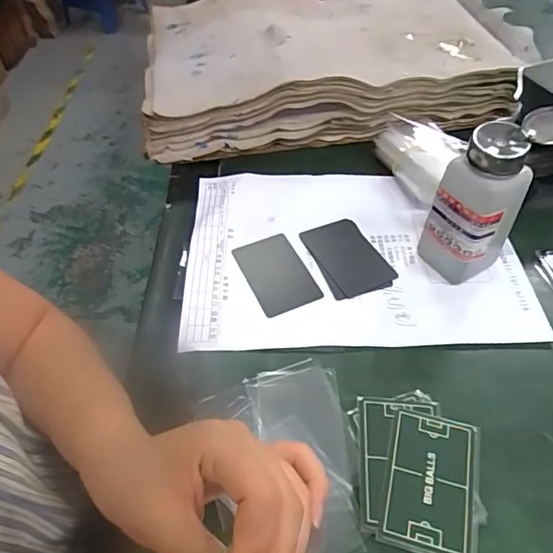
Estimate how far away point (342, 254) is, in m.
0.444
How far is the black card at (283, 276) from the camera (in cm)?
43.4
